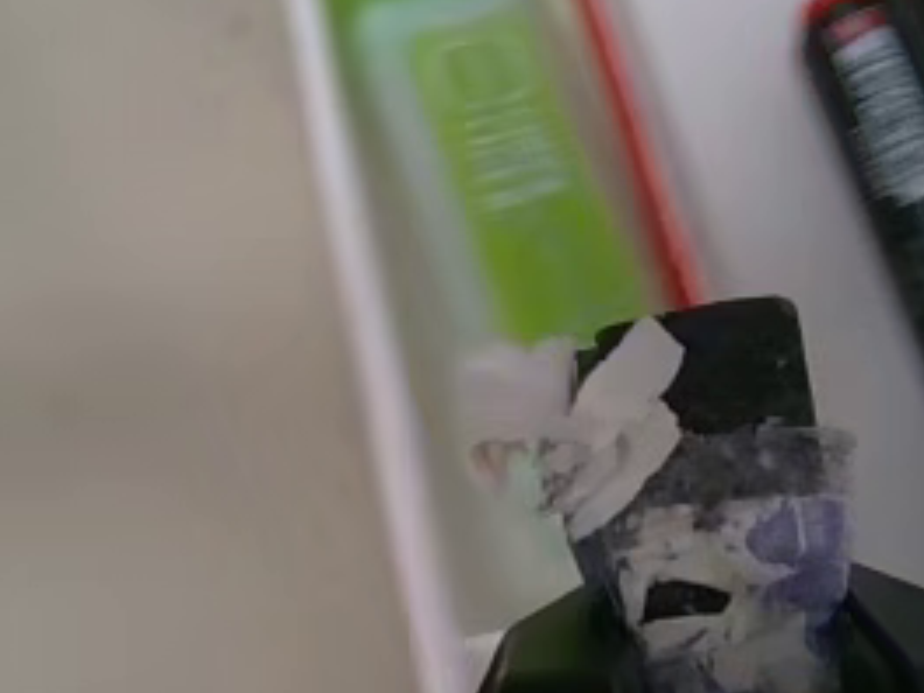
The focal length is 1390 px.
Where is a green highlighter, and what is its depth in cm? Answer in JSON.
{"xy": [442, 36], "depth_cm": 18.0}
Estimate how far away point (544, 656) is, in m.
0.081
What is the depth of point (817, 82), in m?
0.191
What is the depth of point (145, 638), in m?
0.162
